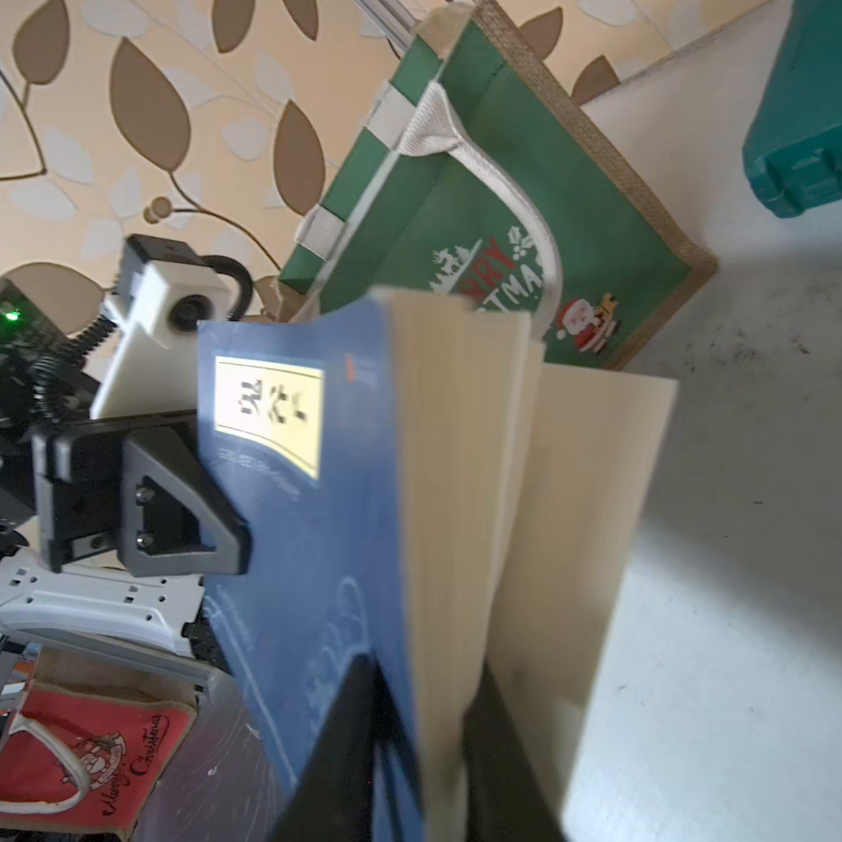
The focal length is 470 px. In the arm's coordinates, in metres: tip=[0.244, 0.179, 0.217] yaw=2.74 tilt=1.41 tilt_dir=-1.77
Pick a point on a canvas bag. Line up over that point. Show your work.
Canvas bag: at (438, 194)
Spot straight below the gripper: (824, 827)
Error right in the picture ≈ 0.011 m (measured parallel to the ground, though from here the point appears left of the landing spot)
Error up in the picture ≈ 0.272 m
Picture right, in the arm's axes = (cos(yaw), sin(yaw)) = (cos(2.74), sin(2.74)) = (-0.920, 0.391)
Picture up, in the arm's axes = (-sin(yaw), cos(yaw)) = (-0.391, -0.920)
Move = error right × picture right + error up × picture up = 0.011 × (-0.920, 0.391) + 0.272 × (-0.391, -0.920) = (-0.116, -0.246) m
Goal = tip + move = (0.244, 0.179) + (-0.116, -0.246) = (0.128, -0.067) m
Distance to move = √((-0.116)² + (-0.246)²) = 0.272 m
Lined up to begin with (within 0.02 m)? 0.272 ≥ 0.02, so no
